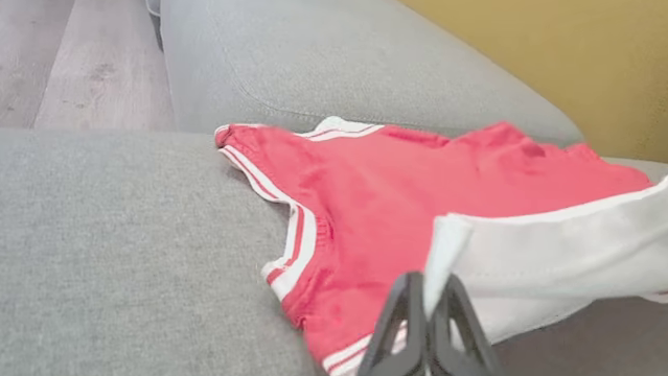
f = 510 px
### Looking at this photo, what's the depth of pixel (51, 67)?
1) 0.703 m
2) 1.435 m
2) 1.435 m

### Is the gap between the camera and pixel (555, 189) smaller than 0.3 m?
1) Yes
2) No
2) No

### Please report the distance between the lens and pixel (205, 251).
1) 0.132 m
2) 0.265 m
2) 0.265 m

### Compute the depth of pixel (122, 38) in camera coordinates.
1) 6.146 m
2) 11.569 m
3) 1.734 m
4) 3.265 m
3) 1.734 m

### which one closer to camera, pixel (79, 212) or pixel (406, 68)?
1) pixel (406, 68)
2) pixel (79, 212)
2) pixel (79, 212)

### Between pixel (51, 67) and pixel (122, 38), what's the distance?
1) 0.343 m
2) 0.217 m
1) 0.343 m

